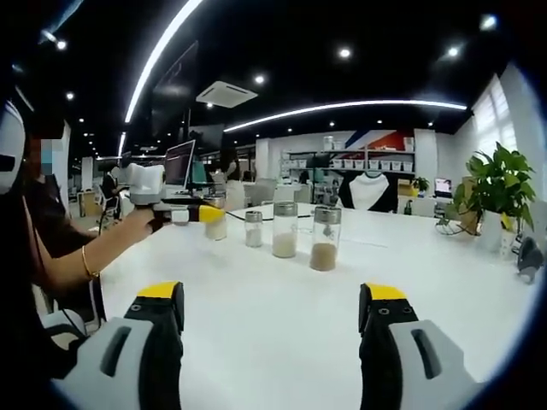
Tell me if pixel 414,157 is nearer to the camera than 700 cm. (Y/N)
Y.
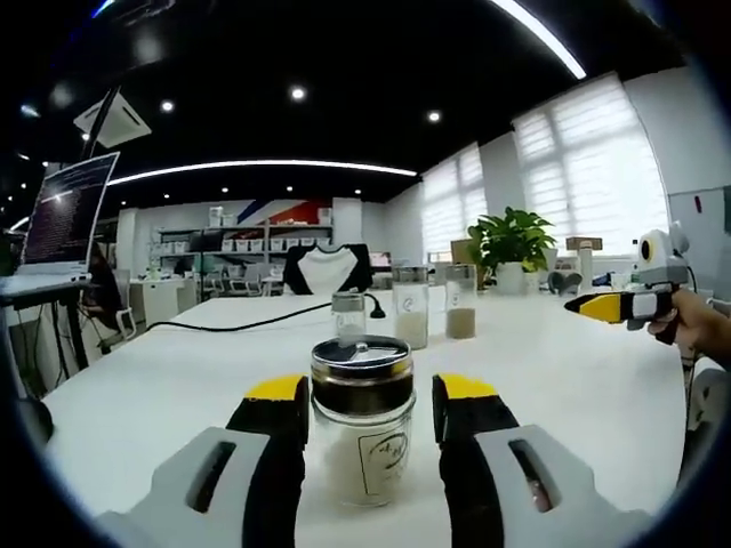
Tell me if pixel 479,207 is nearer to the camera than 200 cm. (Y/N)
N.
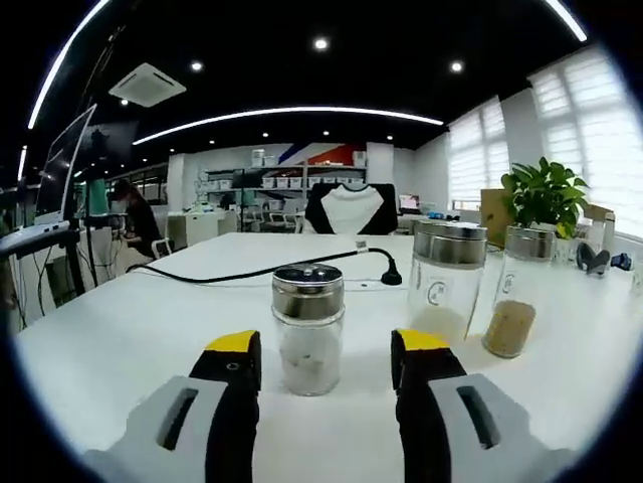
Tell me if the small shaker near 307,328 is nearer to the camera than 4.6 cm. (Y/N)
N.
